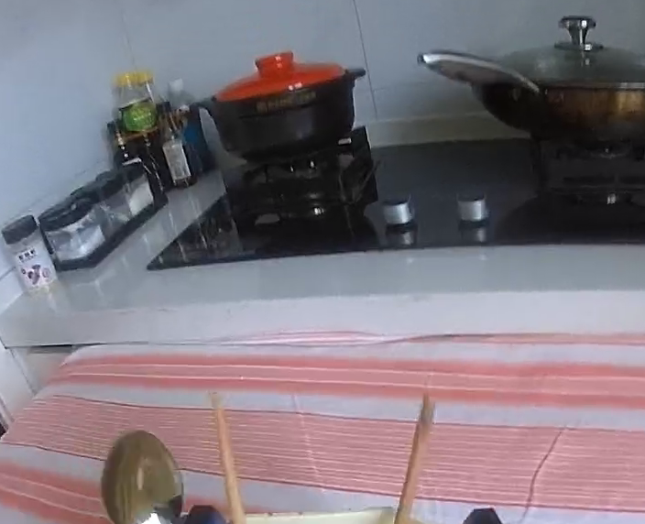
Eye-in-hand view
Figure out whether pixel x=376, y=30 or pixel x=459, y=381 is nearer the camera. Pixel x=459, y=381.
How far into the scene is pixel x=112, y=10, counting from the camera? Report lengths in m. 1.044m.
At what distance from the camera does pixel x=529, y=439 appear? Report lengths in m. 0.409m.
Between pixel x=193, y=94 and pixel x=389, y=496, what's closest to the camera? Pixel x=389, y=496.
Is the gap between the camera and pixel x=258, y=442 smaller than 0.6m? Answer yes or no. Yes.
